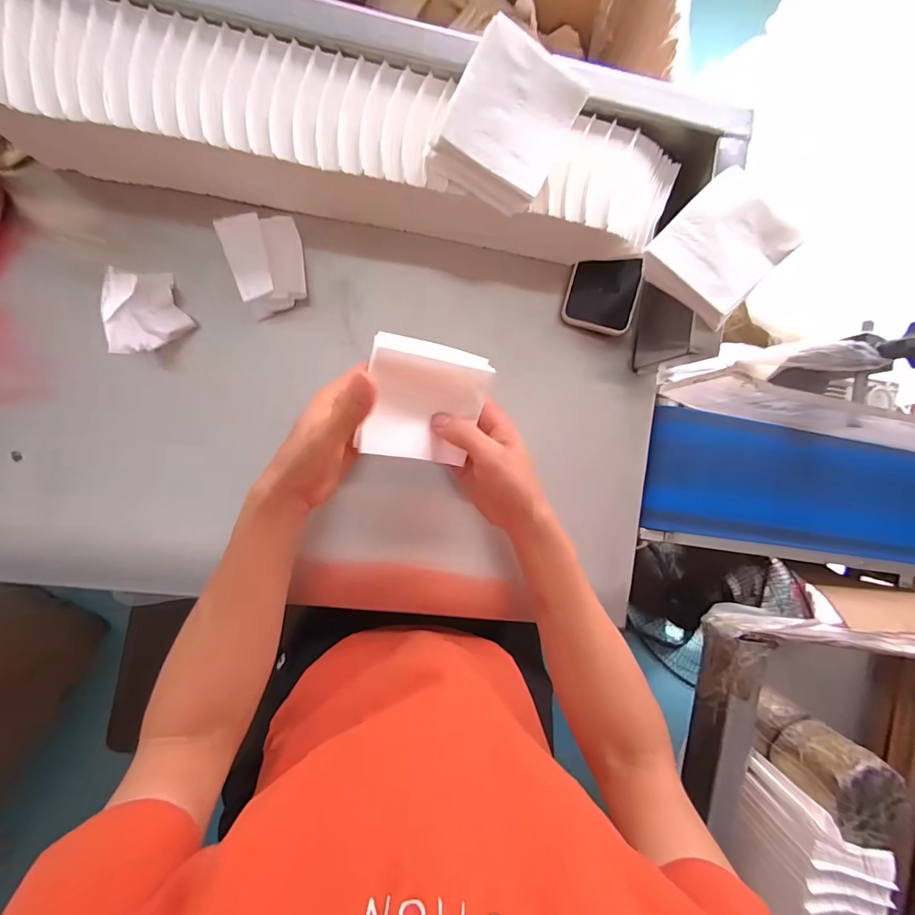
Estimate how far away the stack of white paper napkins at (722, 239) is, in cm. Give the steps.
Edges: (762, 183), (661, 290)
Actual size ≈ 12.8 cm
Apparent size = √((762 − 661)² + (290 − 183)²) = 147 px
Focal length ≈ 440 px
Distance from the camera = focal length × actual size / apparent size = 440 × 12.8 / 147 = 38.3 cm
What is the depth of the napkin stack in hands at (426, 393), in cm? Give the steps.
Edges: (367, 369), (488, 393)
Actual size ≈ 9.9 cm
Apparent size = √((488 − 367)² + (393 − 369)²) = 123 px
Distance from the camera = focal length × actual size / apparent size = 440 × 9.9 / 123 = 35.4 cm
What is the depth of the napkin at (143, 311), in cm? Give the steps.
Edges: (102, 323), (196, 323)
Actual size ≈ 8.8 cm
Apparent size = 196 − 102 = 94 px
Distance from the camera = focal length × actual size / apparent size = 440 × 8.8 / 94 = 41.2 cm
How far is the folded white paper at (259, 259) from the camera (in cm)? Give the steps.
Edges: (249, 212), (287, 311)
Actual size ≈ 10.4 cm
Apparent size = √((287 − 249)² + (311 − 212)²) = 106 px
Distance from the camera = focal length × actual size / apparent size = 440 × 10.4 / 106 = 43.2 cm
